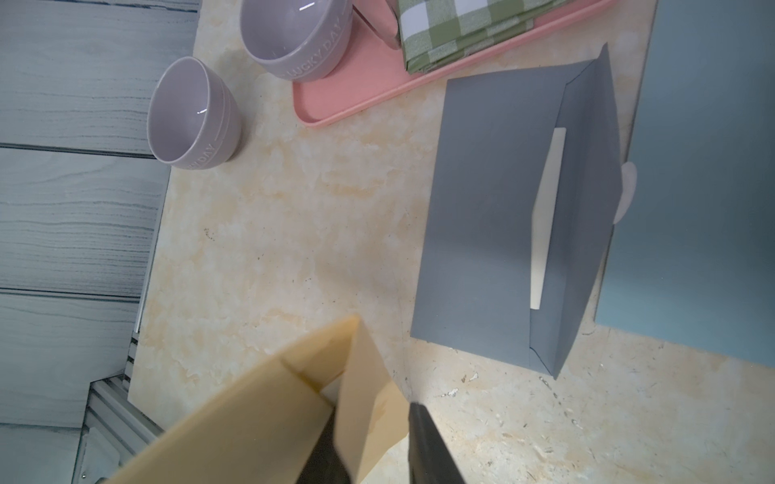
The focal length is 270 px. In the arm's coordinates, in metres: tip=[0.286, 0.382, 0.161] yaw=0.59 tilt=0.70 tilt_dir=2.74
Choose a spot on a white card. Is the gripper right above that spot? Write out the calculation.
White card: at (547, 218)
Where the gripper would land: (456, 339)
Offset right in the picture ≈ 0.070 m
Offset up in the picture ≈ 0.090 m
Picture right, in the arm's axes = (cos(yaw), sin(yaw)) = (cos(0.59), sin(0.59)) = (0.831, 0.556)
Picture up, in the arm's axes = (-sin(yaw), cos(yaw)) = (-0.556, 0.831)
Move = offset right × picture right + offset up × picture up = 0.070 × (0.831, 0.556) + 0.090 × (-0.556, 0.831) = (0.008, 0.114) m
Goal = tip + move = (0.286, 0.382) + (0.008, 0.114) = (0.294, 0.496) m
Length of the move = √(0.008² + 0.114²) = 0.114 m
Lined up (within 0.02 m)? 0.114 ≥ 0.02, so no
